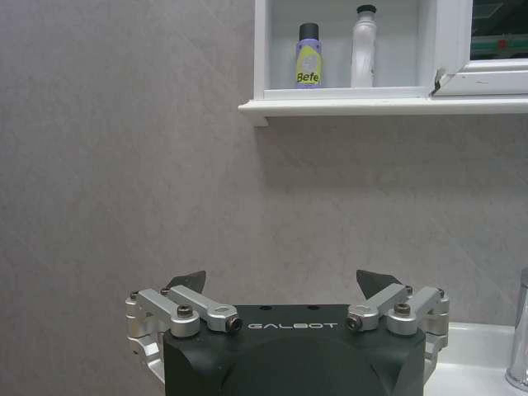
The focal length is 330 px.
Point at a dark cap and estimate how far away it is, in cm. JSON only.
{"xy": [308, 30], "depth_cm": 54.9}
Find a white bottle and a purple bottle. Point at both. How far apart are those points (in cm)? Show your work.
White bottle: pixel (364, 41), depth ≈ 53.5 cm
Purple bottle: pixel (308, 70), depth ≈ 54.6 cm
Difference across the image ≈ 10.1 cm
Depth difference = 54.6 - 53.5 = 1.1 cm
Straight-line distance = √(difference across the image² + depth difference²) = √(10.1² + 1.1²) = 10.2 cm
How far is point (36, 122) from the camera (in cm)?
69.9
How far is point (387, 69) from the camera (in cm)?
59.5
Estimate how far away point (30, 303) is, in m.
0.723
